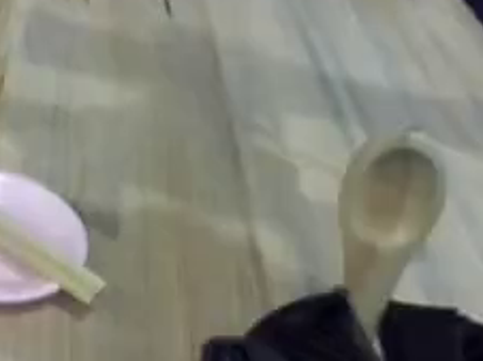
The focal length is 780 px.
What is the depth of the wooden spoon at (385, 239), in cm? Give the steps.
Actual span ≈ 2.2 cm
Edges: (338, 218), (416, 254)
Span in pixels = sqrt((416 - 338)^2 + (254 - 218)^2) = 86 px
Distance = focal length * actual span / span in pixels = 780 * 2.2 / 86 = 20.0 cm
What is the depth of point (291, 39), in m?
0.599
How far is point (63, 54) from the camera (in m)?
0.466
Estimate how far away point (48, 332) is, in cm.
30.4
